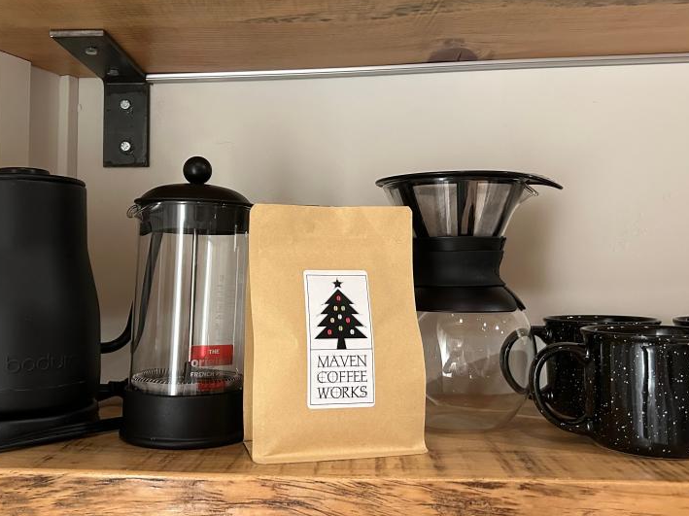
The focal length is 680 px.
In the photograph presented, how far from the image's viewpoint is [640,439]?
0.61 metres

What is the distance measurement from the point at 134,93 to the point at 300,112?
0.23 meters

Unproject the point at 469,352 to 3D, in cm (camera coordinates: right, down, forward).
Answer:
(13, 10, 70)

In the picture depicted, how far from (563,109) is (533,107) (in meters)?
0.04

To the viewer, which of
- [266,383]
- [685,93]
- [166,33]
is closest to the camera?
[266,383]

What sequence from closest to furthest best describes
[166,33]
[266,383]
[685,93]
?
[266,383] → [166,33] → [685,93]

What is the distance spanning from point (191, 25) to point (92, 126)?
0.92ft

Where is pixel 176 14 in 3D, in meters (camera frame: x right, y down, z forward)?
(-0.18, -0.26, 0.70)

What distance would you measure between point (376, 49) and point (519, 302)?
1.18 ft

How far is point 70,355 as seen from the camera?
0.65 metres

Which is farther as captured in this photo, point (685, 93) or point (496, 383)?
point (685, 93)

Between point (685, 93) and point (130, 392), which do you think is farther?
point (685, 93)

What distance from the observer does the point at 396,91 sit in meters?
0.91

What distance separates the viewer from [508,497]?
0.55 meters

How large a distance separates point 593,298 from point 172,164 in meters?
0.59

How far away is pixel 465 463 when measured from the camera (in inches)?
23.5

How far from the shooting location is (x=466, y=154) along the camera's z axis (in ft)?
3.00

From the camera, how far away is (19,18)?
0.72m

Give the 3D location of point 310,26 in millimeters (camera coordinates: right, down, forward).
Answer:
(-38, -259, 745)

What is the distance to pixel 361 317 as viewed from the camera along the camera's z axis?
2.08 ft

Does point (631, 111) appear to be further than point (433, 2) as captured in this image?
Yes

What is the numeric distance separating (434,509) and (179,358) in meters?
0.29

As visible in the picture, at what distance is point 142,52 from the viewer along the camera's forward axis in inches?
33.0
